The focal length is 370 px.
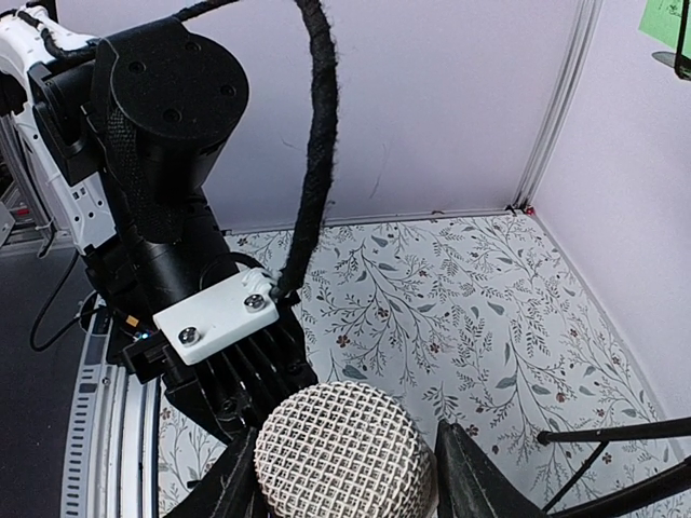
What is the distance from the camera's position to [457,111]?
610 mm

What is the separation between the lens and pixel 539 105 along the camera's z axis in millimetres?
617

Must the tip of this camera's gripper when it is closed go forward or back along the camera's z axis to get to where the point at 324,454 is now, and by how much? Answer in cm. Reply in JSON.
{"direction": "back", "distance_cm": 2.2}

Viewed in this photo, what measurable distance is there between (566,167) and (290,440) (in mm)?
750

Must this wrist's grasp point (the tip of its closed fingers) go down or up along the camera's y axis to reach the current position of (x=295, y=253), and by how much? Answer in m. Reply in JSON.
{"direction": "up", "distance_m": 0.053}

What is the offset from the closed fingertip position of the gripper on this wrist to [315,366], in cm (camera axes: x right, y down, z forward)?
(-4.1, 8.8, 36.4)

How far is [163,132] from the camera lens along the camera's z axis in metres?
0.11

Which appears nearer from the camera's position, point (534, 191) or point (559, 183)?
point (559, 183)

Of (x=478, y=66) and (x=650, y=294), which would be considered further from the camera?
(x=478, y=66)

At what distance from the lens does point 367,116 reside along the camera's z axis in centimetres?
59.0

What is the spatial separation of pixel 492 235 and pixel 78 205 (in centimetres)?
67.0

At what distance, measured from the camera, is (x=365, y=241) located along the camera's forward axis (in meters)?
0.63

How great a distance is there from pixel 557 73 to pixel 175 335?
75.5 centimetres

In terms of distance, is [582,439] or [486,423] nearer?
[582,439]

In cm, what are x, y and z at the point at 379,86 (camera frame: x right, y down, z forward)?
(5.3, -27.7, 55.4)

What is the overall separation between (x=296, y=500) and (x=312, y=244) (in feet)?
0.22

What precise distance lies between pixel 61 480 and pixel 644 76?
1005 mm

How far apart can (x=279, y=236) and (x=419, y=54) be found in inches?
15.16

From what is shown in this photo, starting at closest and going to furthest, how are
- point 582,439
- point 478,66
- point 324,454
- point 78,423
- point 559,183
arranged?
1. point 324,454
2. point 582,439
3. point 78,423
4. point 478,66
5. point 559,183

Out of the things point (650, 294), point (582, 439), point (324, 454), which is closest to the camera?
point (324, 454)

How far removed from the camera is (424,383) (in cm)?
44.8

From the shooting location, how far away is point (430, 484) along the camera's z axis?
7.5 cm

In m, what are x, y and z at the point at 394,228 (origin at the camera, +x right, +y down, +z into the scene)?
(0.086, -0.052, 0.659)

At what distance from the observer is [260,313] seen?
118mm

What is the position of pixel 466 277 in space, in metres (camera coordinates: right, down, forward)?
(0.198, 0.035, 0.585)

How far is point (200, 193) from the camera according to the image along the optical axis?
19.5 centimetres

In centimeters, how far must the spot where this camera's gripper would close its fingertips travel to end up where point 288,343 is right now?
4.0
